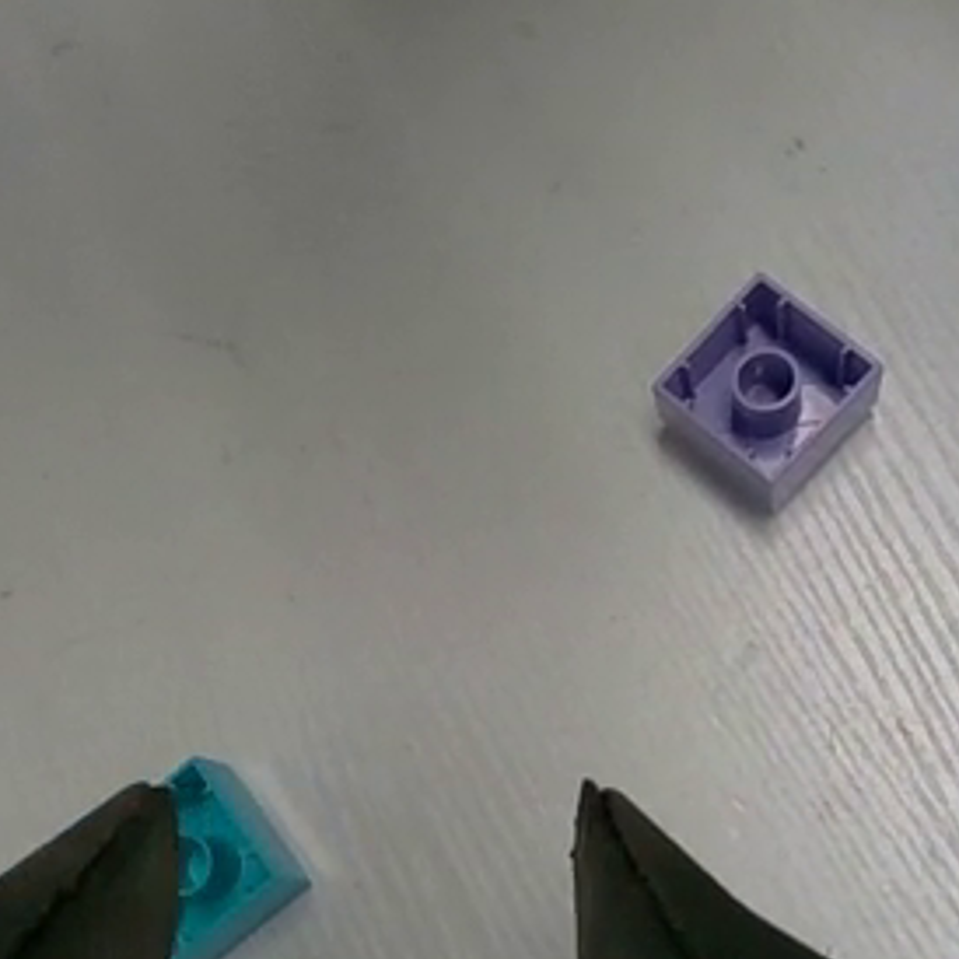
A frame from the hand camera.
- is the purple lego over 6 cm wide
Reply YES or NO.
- NO
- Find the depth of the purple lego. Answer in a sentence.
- The camera sees the purple lego at a depth of 28.3 cm.
